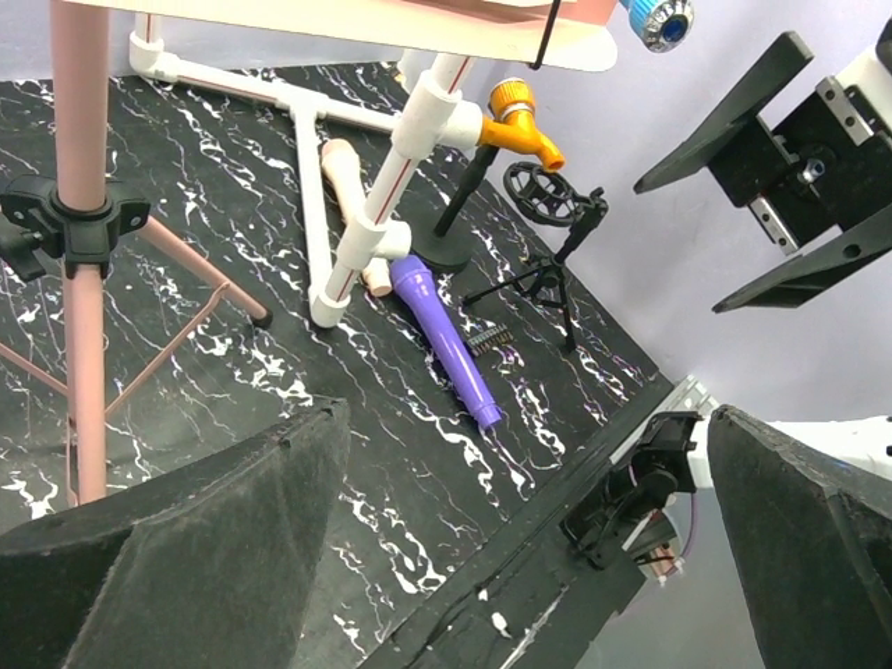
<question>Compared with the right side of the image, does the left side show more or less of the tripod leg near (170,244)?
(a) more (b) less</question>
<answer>(a)</answer>
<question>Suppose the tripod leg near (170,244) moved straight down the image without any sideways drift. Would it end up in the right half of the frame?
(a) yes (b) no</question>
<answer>(b)</answer>
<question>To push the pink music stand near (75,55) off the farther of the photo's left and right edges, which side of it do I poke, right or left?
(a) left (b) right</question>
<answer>(a)</answer>
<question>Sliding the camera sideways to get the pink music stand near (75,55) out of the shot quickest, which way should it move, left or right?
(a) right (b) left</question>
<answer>(a)</answer>
